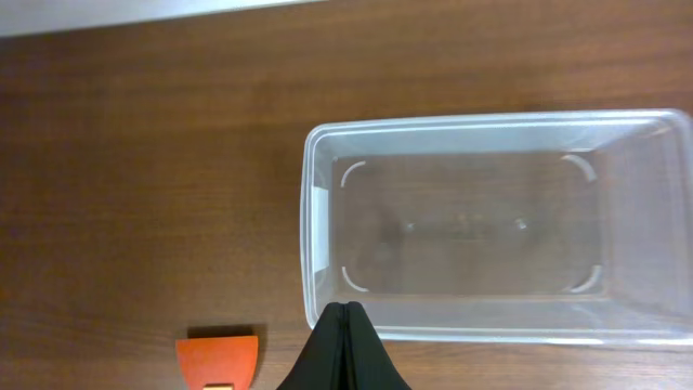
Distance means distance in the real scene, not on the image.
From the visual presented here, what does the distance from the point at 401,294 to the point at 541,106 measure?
0.260m

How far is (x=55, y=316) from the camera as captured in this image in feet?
1.440

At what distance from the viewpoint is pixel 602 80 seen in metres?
0.382

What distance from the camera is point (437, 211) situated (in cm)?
39.3

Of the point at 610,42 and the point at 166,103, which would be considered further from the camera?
the point at 166,103

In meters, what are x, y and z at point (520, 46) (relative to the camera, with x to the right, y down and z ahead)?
(0.195, -0.169, 0.394)

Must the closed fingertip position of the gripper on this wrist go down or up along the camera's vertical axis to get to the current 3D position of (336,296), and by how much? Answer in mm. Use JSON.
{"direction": "down", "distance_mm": 80}

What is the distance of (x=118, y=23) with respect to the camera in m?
0.452

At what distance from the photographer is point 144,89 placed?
444mm

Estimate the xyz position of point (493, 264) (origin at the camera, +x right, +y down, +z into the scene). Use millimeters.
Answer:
(158, 75, 382)

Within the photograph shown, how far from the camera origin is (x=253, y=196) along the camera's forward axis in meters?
0.419

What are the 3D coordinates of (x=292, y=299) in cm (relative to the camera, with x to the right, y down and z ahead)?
(-6.3, 11.9, 40.5)

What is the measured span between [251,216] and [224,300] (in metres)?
0.105

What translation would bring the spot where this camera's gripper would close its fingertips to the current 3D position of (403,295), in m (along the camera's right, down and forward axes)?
(0.063, 0.077, 0.296)

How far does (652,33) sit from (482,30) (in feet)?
0.587

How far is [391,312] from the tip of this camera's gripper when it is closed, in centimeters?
31.5

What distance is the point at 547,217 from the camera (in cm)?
37.9

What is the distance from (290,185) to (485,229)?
22.5cm

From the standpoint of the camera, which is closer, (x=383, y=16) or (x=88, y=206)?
(x=383, y=16)

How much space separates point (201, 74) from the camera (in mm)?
436

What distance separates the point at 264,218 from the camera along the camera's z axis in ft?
1.363

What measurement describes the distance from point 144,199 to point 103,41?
219 millimetres

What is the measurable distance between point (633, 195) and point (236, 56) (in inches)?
18.83

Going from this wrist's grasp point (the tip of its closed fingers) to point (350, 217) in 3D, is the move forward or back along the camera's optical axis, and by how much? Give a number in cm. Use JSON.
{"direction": "forward", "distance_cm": 30.9}

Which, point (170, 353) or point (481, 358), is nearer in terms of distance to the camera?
point (481, 358)
